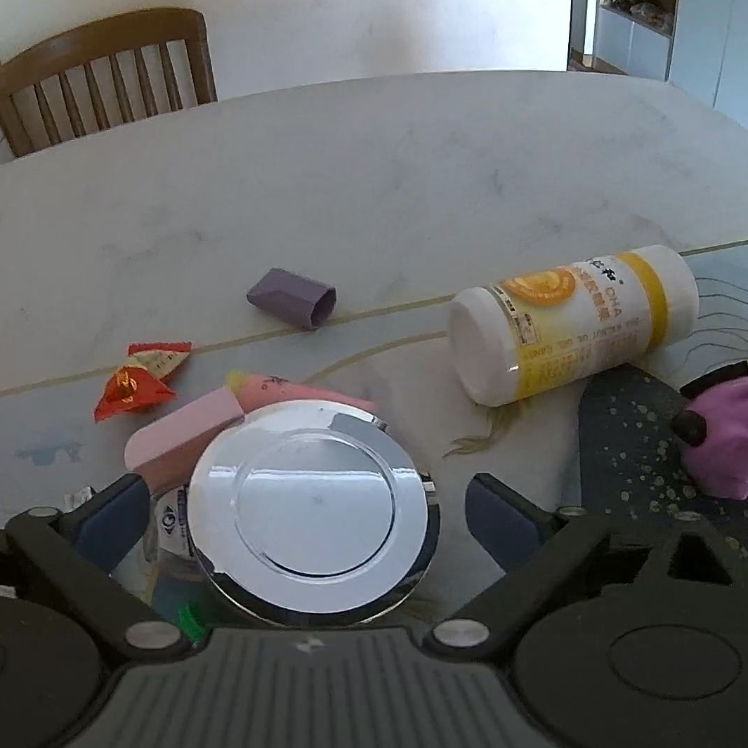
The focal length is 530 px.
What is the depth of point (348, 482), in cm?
14.8
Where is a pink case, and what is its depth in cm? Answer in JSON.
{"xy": [179, 426], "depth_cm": 16.1}
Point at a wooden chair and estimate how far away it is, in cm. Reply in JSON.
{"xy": [99, 41], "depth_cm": 81.4}
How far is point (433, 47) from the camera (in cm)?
100.4
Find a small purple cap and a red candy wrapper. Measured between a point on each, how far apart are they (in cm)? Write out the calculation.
Small purple cap: pixel (292, 296), depth ≈ 23.3 cm
Red candy wrapper: pixel (138, 378), depth ≈ 20.3 cm
Gap across the image ≈ 7.1 cm
Depth gap = 23.3 − 20.3 = 3.0 cm
Straight-line distance = √(gap across the image² + depth gap²) = √(7.1² + 3.0²) = 7.7 cm
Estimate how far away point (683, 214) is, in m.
0.264
